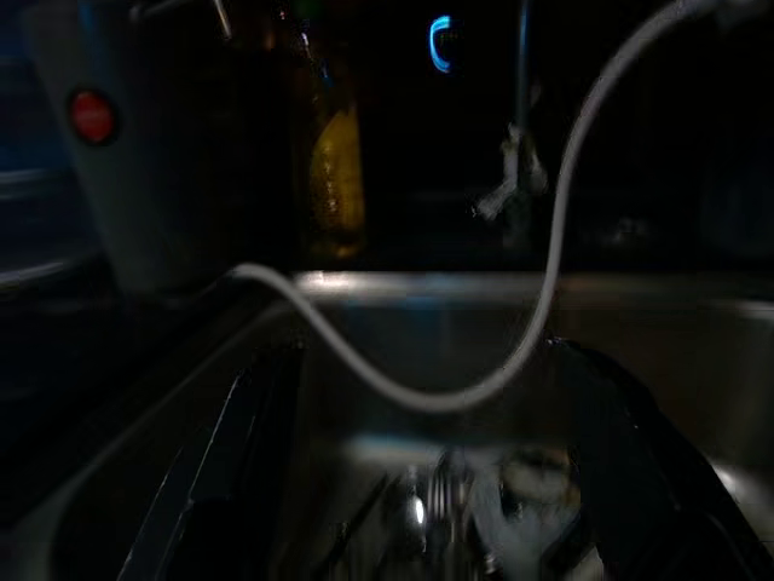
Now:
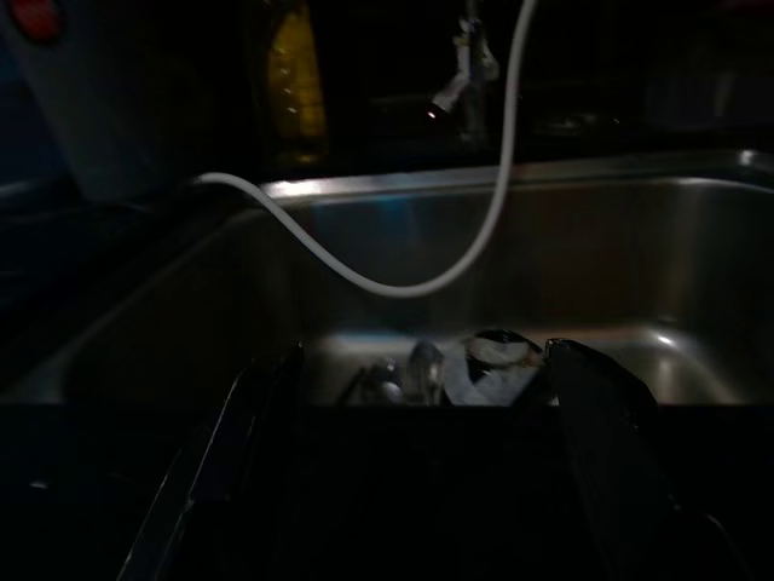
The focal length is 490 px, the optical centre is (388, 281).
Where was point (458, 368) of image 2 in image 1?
[490, 498]
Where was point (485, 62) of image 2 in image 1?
[533, 168]
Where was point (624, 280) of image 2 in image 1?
[678, 406]
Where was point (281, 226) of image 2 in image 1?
[311, 326]
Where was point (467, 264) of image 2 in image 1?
[505, 378]
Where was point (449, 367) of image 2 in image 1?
[480, 494]
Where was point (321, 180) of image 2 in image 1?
[356, 274]
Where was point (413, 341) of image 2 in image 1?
[441, 450]
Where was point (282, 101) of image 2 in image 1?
[323, 193]
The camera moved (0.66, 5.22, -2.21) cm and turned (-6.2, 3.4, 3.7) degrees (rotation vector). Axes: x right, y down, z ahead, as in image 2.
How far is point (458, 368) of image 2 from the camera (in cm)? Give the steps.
Same point in image 1: (490, 498)
Lens distortion: small
With the camera's turn undone = (490, 498) rotated by (6.2, -3.4, -3.7) degrees = (468, 430)
Parallax in y = 430 − 368 = 62 px
Pixels from centre = 430 − 281 = 149 px
Depth = (focal length × move down − pixels from centre × move ahead) ÷ parallax = (490 × 5.22 − 149 × (-2.21)) ÷ 62 = (2557.8 − (-329.29)) ÷ 62 = 2887.09 ÷ 62 = 46.6 cm
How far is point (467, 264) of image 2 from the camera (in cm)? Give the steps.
Same point in image 1: (505, 378)
Lens distortion: small
With the camera's turn undone = (505, 378) rotated by (6.2, -3.4, -3.7) degrees = (477, 316)
Parallax in y = 316 − 264 = 52 px
Pixels from centre = 316 − 281 = 35 px
Depth = (focal length × move down − pixels from centre × move ahead) ÷ parallax = (490 × 5.22 − 35 × (-2.21)) ÷ 52 = (2557.8 − (-77.35)) ÷ 52 = 2635.15 ÷ 52 = 50.7 cm
